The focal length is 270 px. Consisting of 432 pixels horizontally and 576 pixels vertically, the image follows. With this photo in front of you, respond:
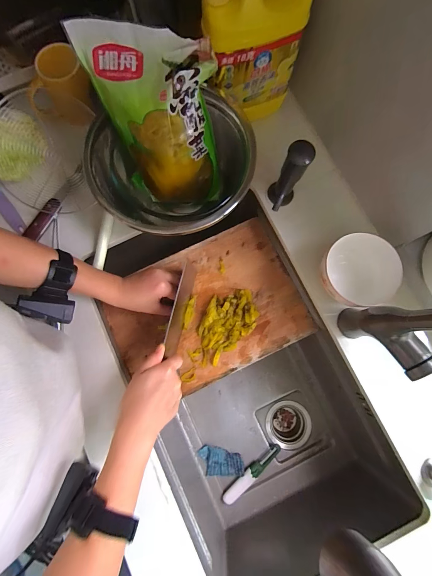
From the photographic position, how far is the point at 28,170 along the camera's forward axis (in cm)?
48.3

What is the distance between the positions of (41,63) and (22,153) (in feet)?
0.514

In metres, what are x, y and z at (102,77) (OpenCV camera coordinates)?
(-0.140, -0.262, 0.339)

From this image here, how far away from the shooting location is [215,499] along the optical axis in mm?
590

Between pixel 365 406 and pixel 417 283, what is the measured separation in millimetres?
226

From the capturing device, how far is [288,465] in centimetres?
60.9

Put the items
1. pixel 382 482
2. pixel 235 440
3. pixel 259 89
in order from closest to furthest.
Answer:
pixel 259 89 → pixel 382 482 → pixel 235 440

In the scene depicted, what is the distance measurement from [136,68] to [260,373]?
604 mm

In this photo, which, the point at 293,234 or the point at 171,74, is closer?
the point at 171,74

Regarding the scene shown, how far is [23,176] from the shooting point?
1.586 feet

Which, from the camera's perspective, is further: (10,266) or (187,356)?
(187,356)

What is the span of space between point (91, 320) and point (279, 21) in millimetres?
505

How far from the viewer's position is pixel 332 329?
45.8cm

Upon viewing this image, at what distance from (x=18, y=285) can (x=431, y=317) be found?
496 mm

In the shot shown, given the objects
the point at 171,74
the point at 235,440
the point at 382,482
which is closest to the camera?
the point at 171,74

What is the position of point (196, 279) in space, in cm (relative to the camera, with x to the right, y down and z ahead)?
(-3.7, -1.6, 52.1)

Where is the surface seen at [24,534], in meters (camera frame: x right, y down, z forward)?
(-0.212, 0.272, 0.302)

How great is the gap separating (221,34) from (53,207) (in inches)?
14.52

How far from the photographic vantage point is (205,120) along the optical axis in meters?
0.386

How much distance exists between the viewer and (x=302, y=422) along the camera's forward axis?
653 millimetres

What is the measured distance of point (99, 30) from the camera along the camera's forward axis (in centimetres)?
31.0

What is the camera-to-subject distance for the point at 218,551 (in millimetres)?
534

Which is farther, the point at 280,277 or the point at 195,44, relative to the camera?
the point at 280,277
